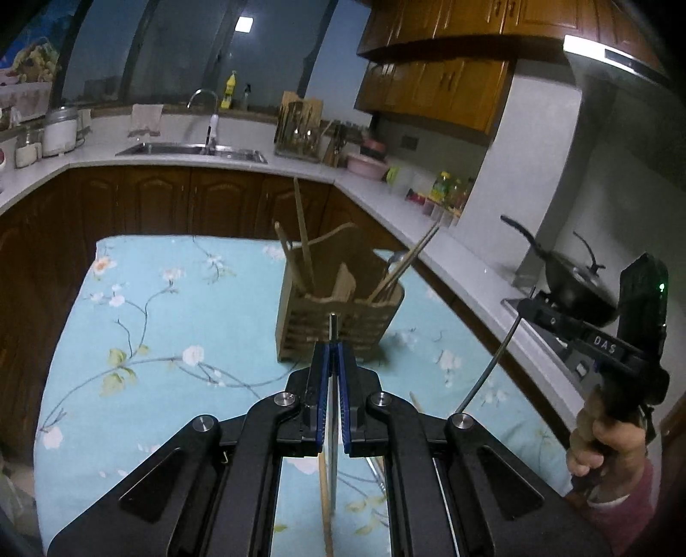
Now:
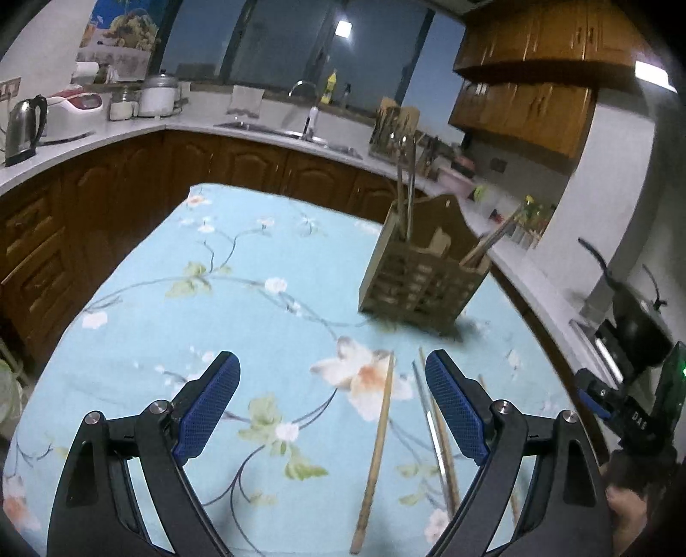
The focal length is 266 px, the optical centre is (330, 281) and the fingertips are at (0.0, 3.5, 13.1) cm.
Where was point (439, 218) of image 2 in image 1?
[341, 253]
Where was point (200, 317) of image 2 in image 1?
[135, 411]
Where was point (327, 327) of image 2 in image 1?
[251, 390]
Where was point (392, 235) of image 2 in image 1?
[291, 291]
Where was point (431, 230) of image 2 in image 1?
[333, 272]
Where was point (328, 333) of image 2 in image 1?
[252, 395]
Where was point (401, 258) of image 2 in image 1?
[305, 312]
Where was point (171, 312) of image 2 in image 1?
[111, 413]
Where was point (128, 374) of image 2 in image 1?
[101, 484]
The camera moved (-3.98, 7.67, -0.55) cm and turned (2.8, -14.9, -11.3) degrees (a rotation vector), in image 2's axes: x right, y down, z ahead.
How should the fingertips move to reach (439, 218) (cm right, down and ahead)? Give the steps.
Same point in image 1: (341, 253)
Lens distortion: too large to triangulate
Depth ~ 32.5 cm
Right of the camera ~ 14.4 cm
Down from the camera ~ -8.4 cm
Offset = (right, down, depth) - fingertips = (14.4, -8.4, 32.5) - (0.0, 3.5, 13.1) = (14.4, -11.9, 19.4) cm
Would the fingertips close on that exact spot? no
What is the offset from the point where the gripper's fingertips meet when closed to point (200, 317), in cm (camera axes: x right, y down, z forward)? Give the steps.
Same point in image 1: (135, 411)
Lens distortion: too large to triangulate
Depth ~ 25.2 cm
Right of the camera ~ -13.7 cm
Down from the camera ~ 3.8 cm
Offset = (right, down, depth) - fingertips = (-13.7, 3.8, 25.2) - (0.0, 3.5, 13.1) = (-13.7, 0.3, 12.1) cm
Would the fingertips close on that exact spot? no
